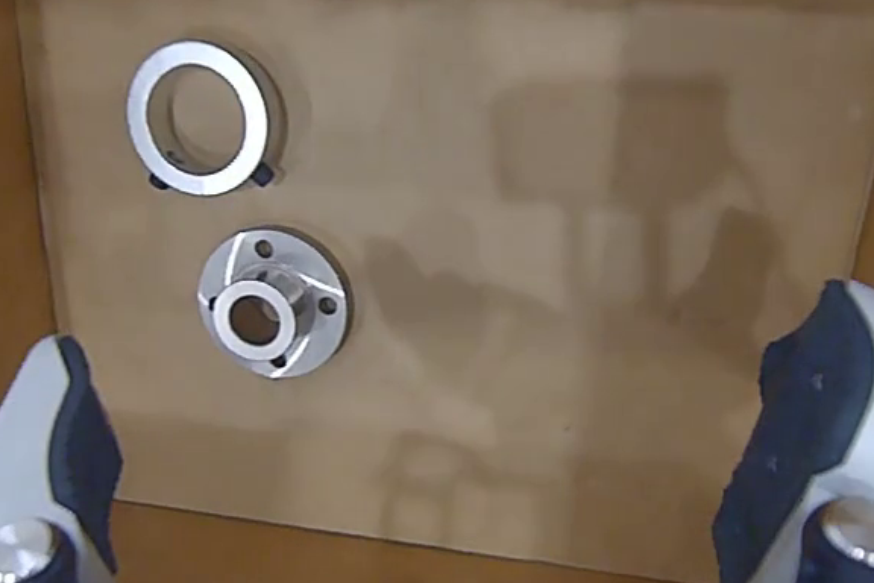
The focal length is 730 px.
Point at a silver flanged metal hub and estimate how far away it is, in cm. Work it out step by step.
Pixel: (310, 289)
Edges: (220, 245), (331, 357)
Apparent size = √((331 − 220)² + (357 − 245)²) = 158 px
Real size ≈ 5.6 cm
Distance from the camera = focal length × real size ÷ apparent size = 730 × 5.6 ÷ 158 = 25.9 cm
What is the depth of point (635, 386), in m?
0.252
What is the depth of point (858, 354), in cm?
8.8
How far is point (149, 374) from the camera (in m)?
0.288
